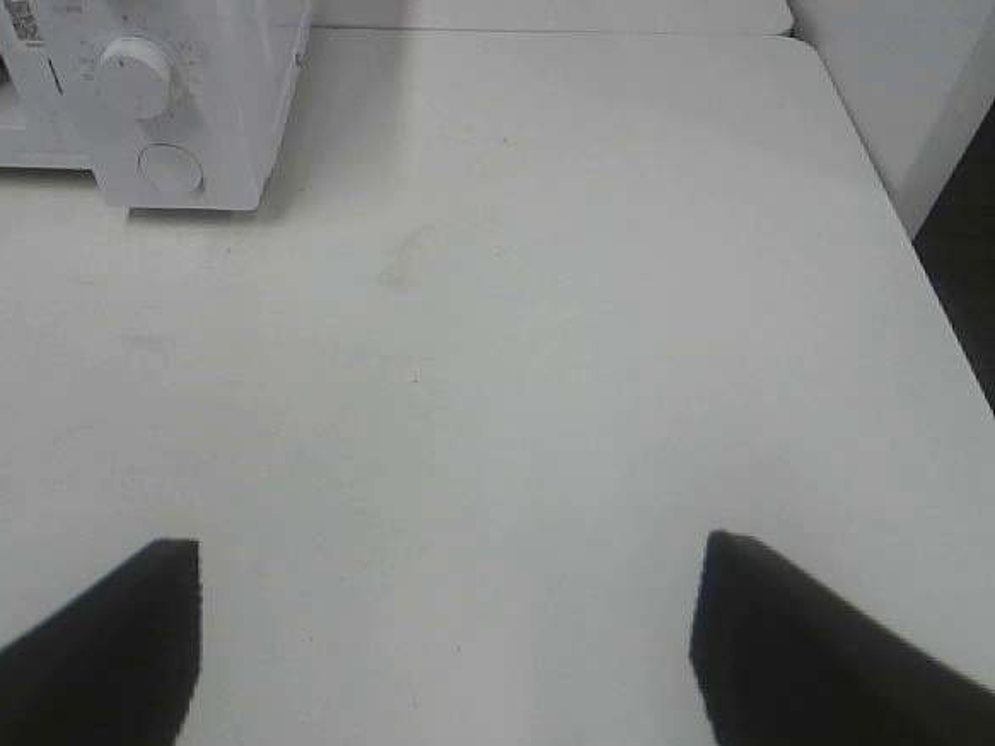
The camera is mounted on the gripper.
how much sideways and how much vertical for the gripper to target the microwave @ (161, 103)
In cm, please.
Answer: 13.9 centimeters to the left, 4.6 centimeters up.
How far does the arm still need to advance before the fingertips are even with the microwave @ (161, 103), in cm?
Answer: Approx. 36.0 centimeters.
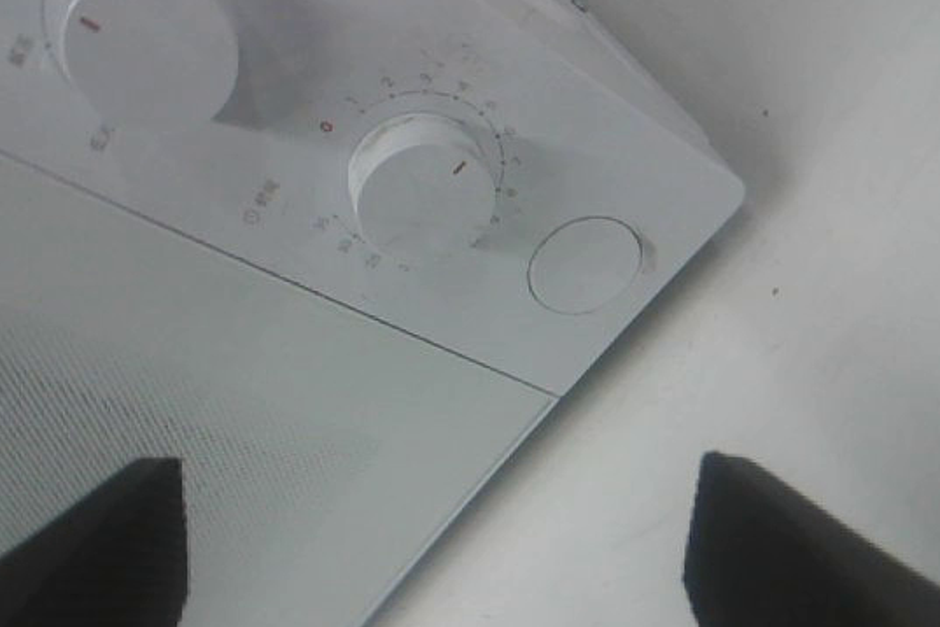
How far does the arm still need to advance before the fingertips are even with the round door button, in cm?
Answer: Approx. 14.7 centimeters.
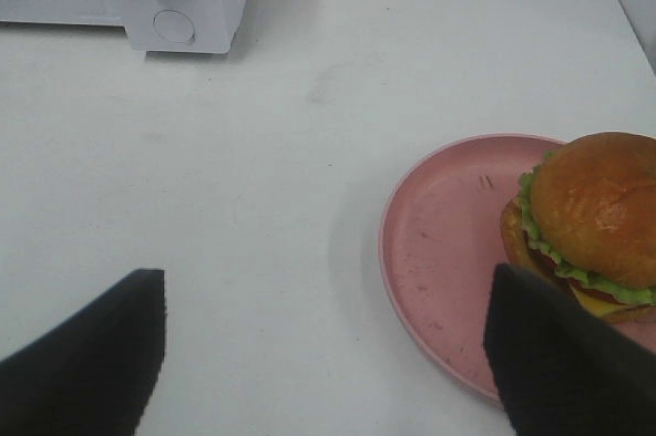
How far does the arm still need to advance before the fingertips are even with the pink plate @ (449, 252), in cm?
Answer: Approx. 24.9 centimeters.
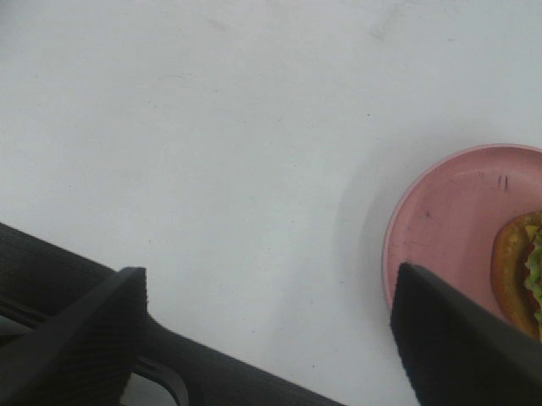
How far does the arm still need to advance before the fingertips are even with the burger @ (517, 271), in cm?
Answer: Approx. 16.8 centimeters.
